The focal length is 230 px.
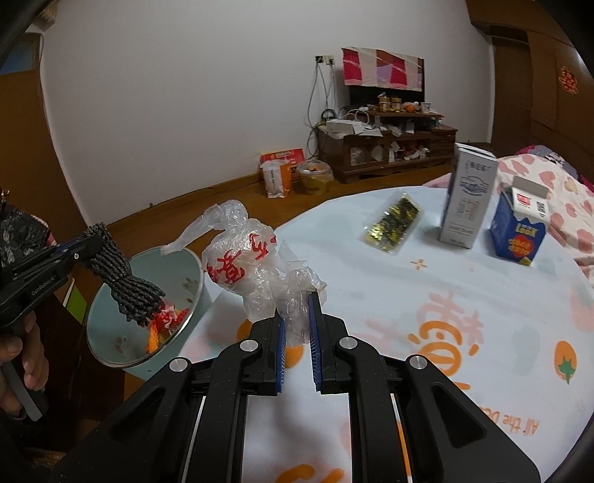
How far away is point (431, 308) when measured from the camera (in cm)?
19.5

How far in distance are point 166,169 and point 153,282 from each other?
67.70 inches

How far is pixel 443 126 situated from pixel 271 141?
1.806m

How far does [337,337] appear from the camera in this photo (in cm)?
8.1

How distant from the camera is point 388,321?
194mm

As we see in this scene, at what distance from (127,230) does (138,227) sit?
0.153 meters

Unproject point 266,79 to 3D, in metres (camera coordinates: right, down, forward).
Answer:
(-0.215, -1.339, 1.512)

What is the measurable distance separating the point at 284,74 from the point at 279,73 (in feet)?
0.128

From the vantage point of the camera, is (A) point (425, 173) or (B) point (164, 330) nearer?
(B) point (164, 330)

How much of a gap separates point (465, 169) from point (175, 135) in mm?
1965

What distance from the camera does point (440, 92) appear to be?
190.4 centimetres

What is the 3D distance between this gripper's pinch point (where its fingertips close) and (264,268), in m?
0.029

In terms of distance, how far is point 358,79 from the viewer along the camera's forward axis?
1.522 metres

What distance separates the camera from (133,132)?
1.391 metres

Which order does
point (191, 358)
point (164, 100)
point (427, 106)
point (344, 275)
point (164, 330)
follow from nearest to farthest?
point (191, 358)
point (344, 275)
point (164, 330)
point (164, 100)
point (427, 106)

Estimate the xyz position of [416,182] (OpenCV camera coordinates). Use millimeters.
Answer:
(1044, -519, 1692)

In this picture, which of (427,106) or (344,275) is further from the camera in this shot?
(427,106)

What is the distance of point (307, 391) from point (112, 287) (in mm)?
194

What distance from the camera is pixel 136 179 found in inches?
64.11

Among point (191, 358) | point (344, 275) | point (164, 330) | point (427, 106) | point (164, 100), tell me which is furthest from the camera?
point (427, 106)

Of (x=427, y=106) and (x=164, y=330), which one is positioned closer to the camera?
(x=164, y=330)

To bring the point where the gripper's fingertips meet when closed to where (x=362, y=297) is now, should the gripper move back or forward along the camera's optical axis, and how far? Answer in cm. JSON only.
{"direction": "forward", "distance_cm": 8.9}

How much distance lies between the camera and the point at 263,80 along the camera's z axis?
59.53 inches

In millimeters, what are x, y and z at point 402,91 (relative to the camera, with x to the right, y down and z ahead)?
(1058, -1468, 1667)

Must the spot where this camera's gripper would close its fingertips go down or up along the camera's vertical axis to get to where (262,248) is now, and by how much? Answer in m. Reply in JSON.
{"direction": "up", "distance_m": 0.033}

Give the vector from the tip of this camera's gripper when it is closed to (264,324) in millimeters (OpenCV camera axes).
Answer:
(-13, -2, -37)

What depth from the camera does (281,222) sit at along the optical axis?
145.6 centimetres
